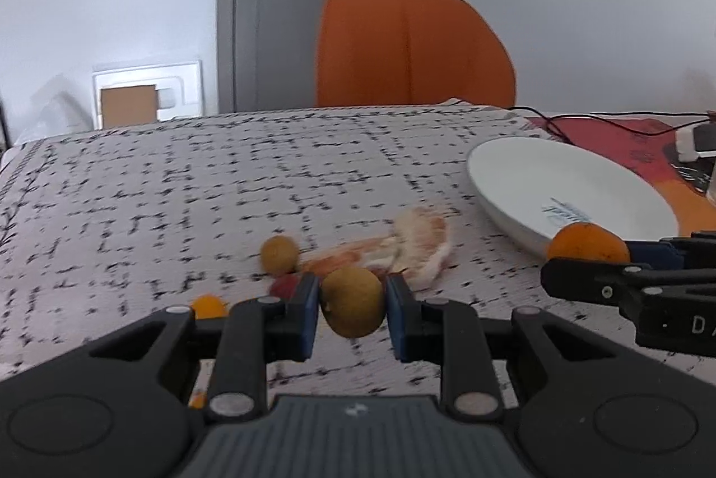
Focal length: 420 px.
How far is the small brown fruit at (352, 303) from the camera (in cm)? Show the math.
Actual size ≈ 2.3 cm
Endpoints: (350, 266), (355, 338)
Size in pixels = sqrt((355 - 350)^2 + (338 - 266)^2) = 72 px
Depth = focal length * actual size / size in pixels = 420 * 2.3 / 72 = 13.4 cm
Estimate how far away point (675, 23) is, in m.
0.679
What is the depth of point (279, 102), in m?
1.738
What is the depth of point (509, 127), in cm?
53.0
